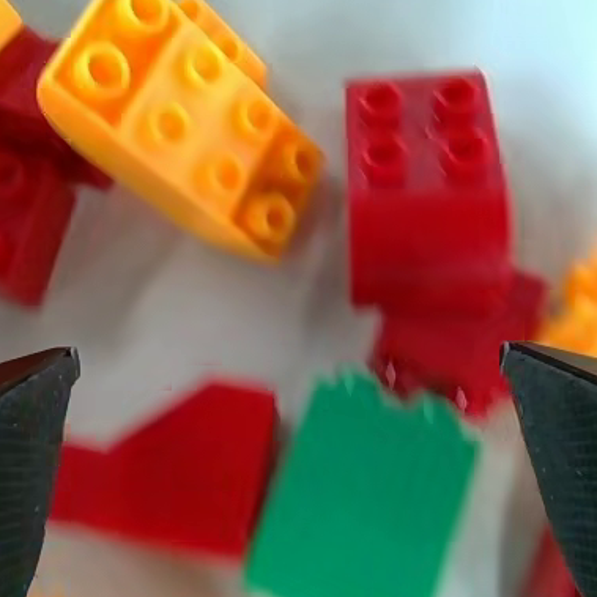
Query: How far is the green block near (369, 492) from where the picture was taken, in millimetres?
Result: Around 106 millimetres.
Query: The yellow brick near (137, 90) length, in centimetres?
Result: Roughly 5.4 centimetres.
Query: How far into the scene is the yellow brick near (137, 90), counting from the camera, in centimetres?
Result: The camera is 11.2 centimetres from the yellow brick near (137, 90).
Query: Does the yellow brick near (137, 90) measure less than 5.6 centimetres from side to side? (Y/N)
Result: Y
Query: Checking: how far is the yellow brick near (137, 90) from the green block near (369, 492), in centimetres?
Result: About 8.2 centimetres apart.
